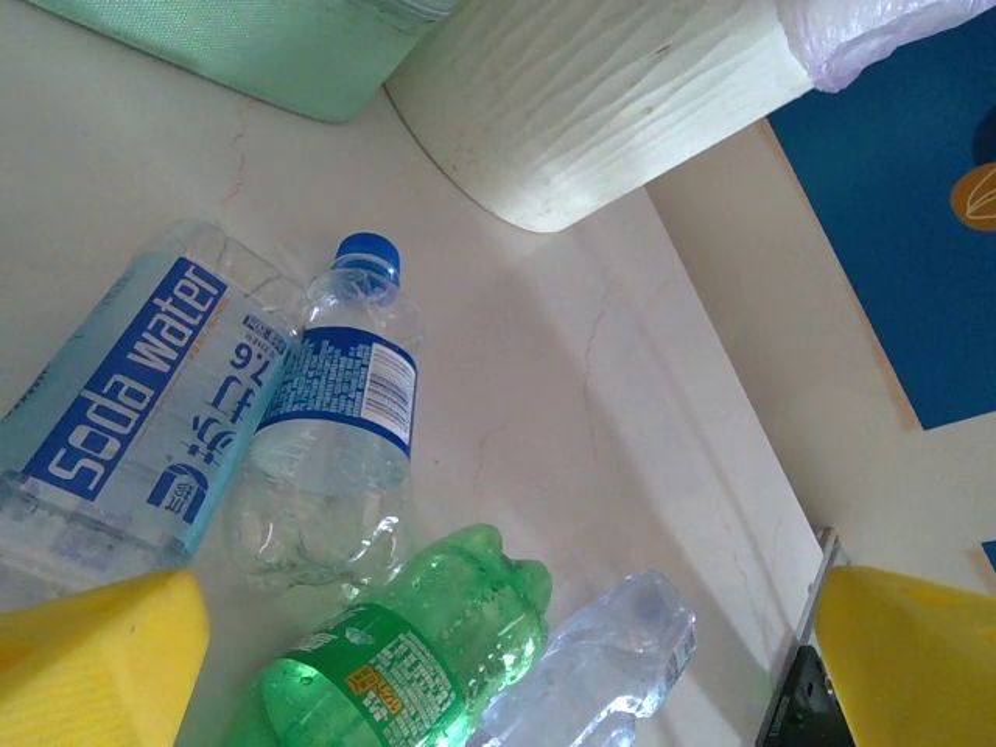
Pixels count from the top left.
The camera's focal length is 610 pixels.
Prompt: If a vertical crop line were drawn between the blue-labelled bottle at 122,444 and the green bottle at 402,669, which side, left or right, should you keep to retain the blue-labelled bottle at 122,444?
Response: Left.

Prompt: On a mirror-reversed display of this view, which side of the blue-labelled bottle at 122,444 would the green bottle at 402,669 show up on, left or right?
Response: Left.

Prompt: Working up from the photo's lower edge, would the blue-labelled bottle at 122,444 be met sooner than the green bottle at 402,669?
Response: No.

Prompt: Going from the bottom of the image toward the top, which do you get to later: the green bottle at 402,669 or the blue-labelled bottle at 122,444?
Response: The blue-labelled bottle.

